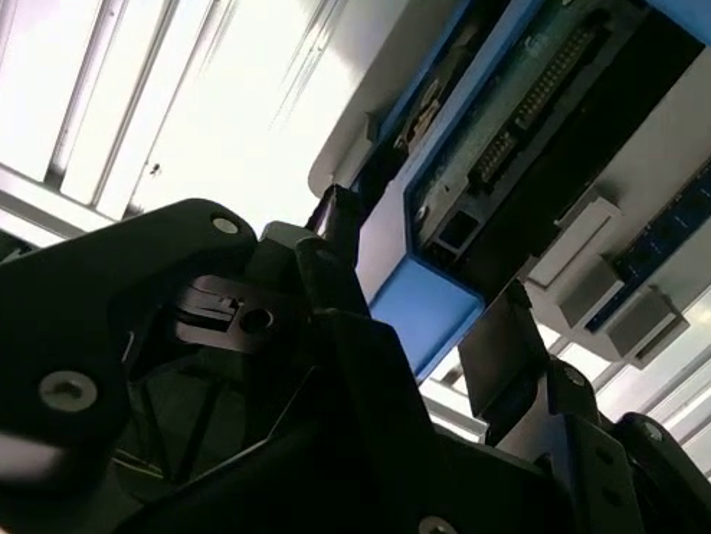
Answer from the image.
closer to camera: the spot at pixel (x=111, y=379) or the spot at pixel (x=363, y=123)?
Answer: the spot at pixel (x=111, y=379)
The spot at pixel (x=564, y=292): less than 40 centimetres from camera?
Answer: yes
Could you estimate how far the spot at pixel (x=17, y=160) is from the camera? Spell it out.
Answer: twenty-eight centimetres
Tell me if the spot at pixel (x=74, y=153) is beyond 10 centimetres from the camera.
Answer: yes
